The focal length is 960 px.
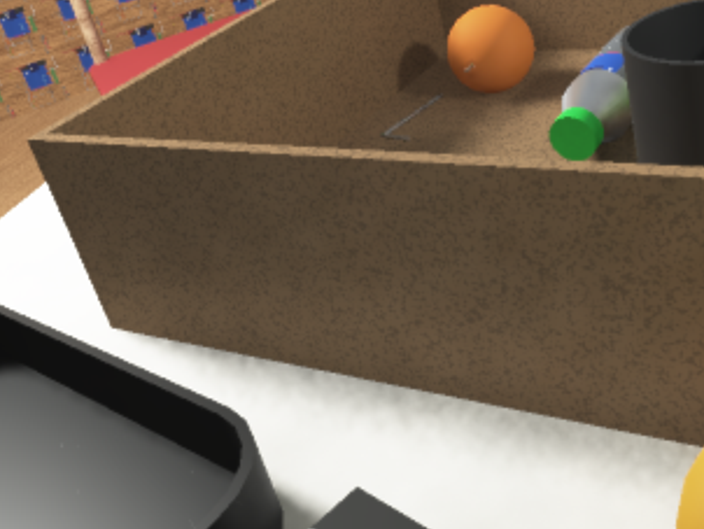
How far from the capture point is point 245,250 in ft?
1.500

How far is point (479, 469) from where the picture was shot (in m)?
0.392

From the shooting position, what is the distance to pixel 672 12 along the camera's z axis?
18.05 inches

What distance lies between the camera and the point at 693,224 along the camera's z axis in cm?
31.4

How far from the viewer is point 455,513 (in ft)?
1.236

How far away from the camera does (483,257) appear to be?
0.376 meters
